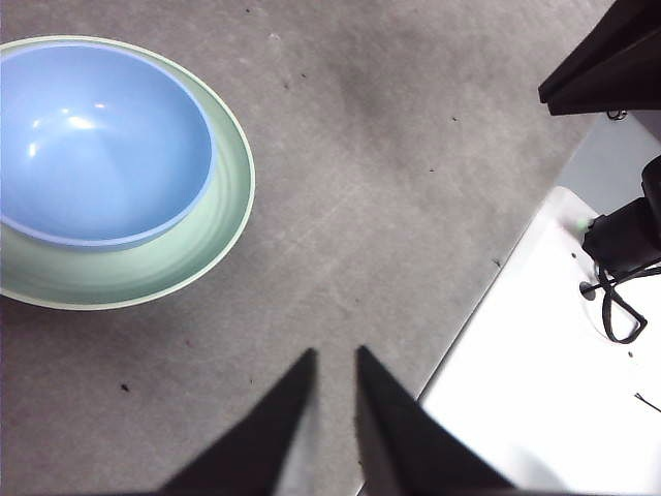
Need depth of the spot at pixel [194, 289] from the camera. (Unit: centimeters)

Somewhere near 31.5 cm.

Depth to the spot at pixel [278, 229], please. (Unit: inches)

I'd say 14.1 in.

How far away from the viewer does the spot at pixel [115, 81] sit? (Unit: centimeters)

Roughly 28.3 cm.

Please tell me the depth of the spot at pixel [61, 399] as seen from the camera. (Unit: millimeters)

The camera is 262 mm from the spot at pixel [61, 399].

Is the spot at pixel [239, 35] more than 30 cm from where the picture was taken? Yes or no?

yes

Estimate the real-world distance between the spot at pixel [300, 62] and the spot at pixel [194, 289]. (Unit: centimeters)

roughly 23.9 cm

